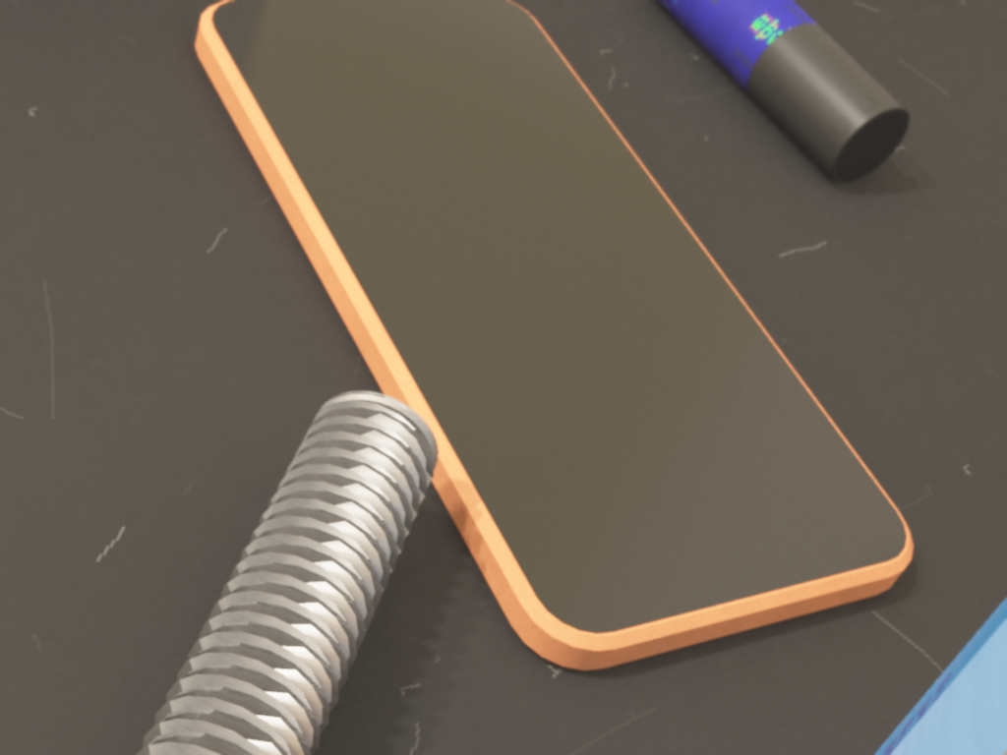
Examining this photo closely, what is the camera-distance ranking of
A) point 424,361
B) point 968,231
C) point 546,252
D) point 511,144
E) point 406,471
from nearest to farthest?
point 406,471 → point 424,361 → point 546,252 → point 511,144 → point 968,231

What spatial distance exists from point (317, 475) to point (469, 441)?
41 millimetres

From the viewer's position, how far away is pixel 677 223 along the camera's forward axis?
1.065ft

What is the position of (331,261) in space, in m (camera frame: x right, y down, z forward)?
(-0.029, -0.020, 0.289)

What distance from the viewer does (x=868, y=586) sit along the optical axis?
0.905 ft

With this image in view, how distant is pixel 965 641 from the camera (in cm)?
28.1

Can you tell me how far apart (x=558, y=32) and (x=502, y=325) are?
0.111 m

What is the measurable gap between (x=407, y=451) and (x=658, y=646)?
0.050 m

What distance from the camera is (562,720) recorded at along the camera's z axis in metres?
0.245

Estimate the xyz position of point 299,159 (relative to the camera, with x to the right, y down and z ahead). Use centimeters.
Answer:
(-3.7, -3.9, 30.3)

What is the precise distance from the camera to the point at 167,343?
273mm

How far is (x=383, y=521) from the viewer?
9.14 inches

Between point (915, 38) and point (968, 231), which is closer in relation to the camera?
point (968, 231)

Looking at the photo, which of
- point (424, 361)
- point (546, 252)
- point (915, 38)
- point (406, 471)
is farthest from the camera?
point (915, 38)

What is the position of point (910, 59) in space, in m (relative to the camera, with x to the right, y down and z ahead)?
(0.101, -0.079, 0.417)

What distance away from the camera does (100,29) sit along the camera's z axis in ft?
1.067

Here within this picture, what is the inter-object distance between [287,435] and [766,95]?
155 mm

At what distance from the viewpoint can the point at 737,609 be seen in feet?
0.854

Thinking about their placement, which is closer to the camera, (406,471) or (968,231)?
(406,471)

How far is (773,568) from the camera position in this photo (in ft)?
0.878

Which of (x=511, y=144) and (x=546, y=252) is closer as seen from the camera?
(x=546, y=252)

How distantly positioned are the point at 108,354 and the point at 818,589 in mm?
119
